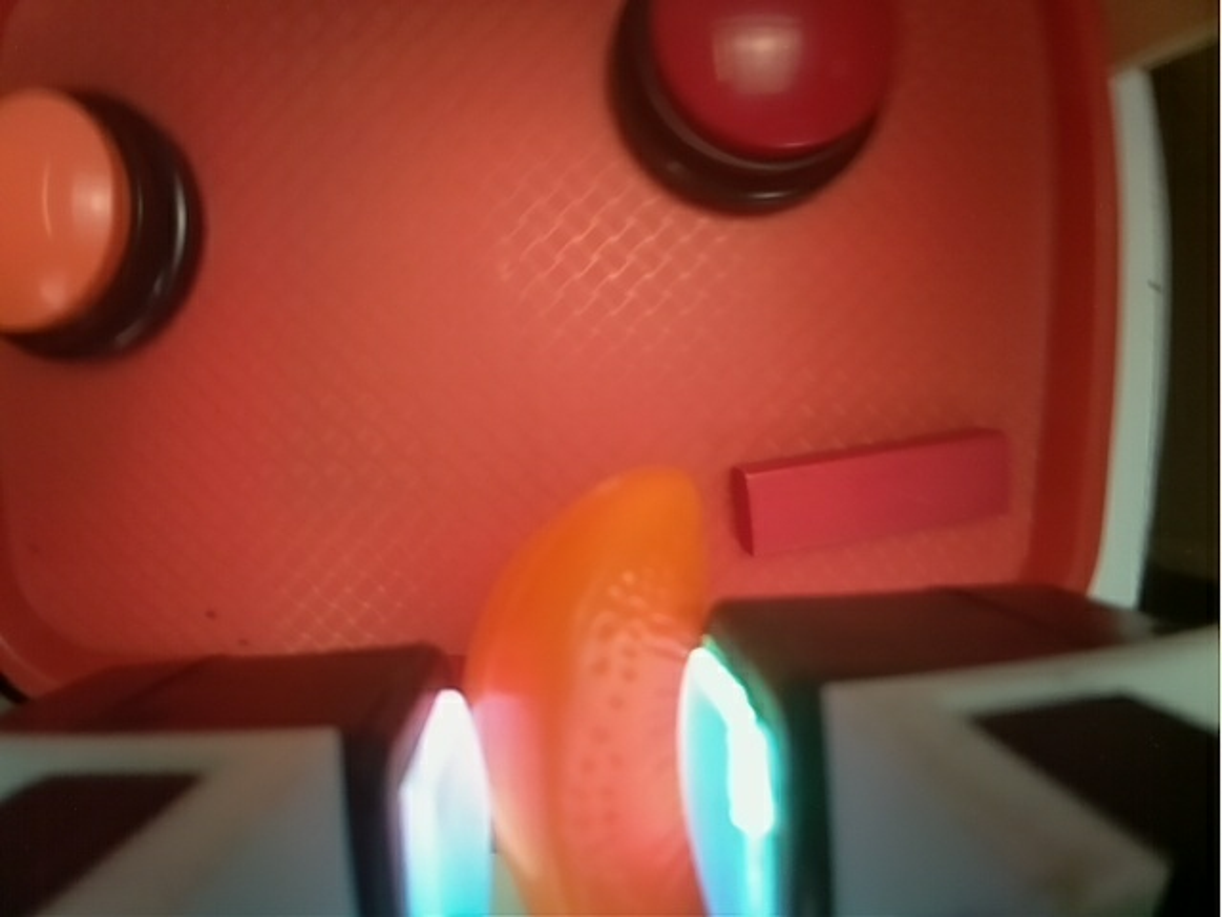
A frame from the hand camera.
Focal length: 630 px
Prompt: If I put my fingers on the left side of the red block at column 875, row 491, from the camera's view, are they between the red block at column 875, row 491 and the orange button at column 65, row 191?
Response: yes

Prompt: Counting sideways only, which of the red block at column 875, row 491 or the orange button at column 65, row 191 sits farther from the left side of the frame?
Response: the red block

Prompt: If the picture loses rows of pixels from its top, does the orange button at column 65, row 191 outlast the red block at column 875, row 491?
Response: no

